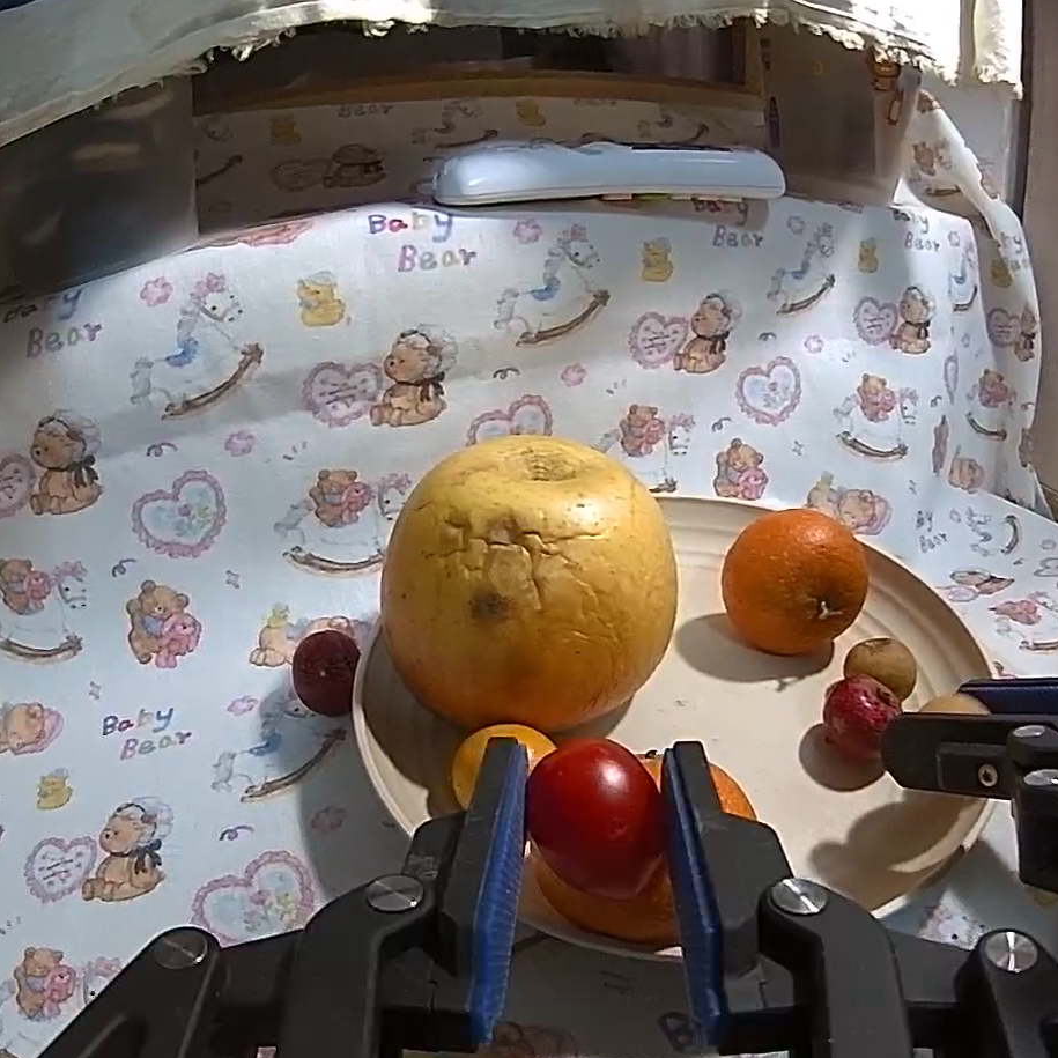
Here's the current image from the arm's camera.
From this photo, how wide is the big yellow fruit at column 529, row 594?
roughly 8.1 centimeters
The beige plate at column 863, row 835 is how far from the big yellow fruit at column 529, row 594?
roughly 11.2 centimeters
